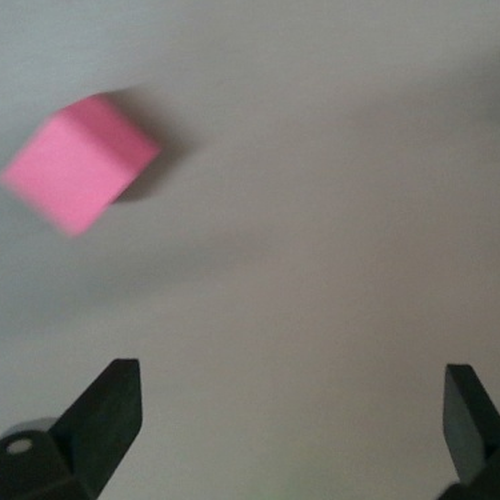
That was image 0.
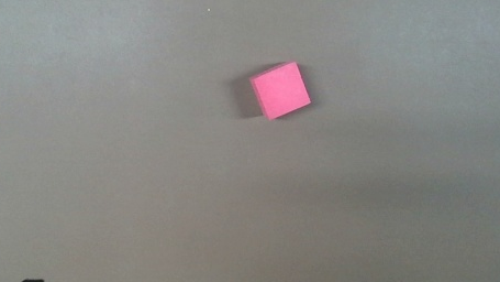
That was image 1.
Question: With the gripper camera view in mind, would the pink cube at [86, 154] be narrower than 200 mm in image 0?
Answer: yep

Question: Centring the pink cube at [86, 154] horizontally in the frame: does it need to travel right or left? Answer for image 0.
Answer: right

